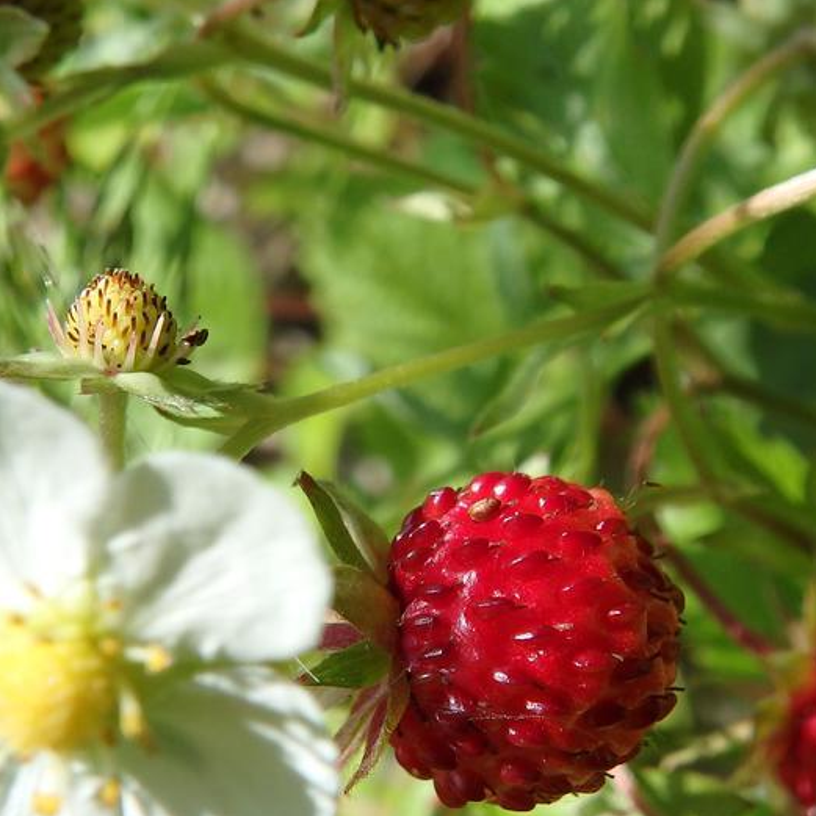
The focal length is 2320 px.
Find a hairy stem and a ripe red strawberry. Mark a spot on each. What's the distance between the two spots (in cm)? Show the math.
Hairy stem: pixel (414, 375), depth ≈ 8.7 cm
Ripe red strawberry: pixel (528, 639), depth ≈ 8.1 cm
Gap across the image ≈ 1.0 cm
Depth gap = 8.7 − 8.1 = 0.6 cm
Distance = √(gap across the image² + depth gap²) = √(1.0² + 0.6²) = 1.2 cm
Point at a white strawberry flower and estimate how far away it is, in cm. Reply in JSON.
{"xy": [63, 660], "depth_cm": 7.5}
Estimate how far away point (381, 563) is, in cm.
8.5
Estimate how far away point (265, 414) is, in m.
0.084
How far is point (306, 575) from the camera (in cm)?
7.0
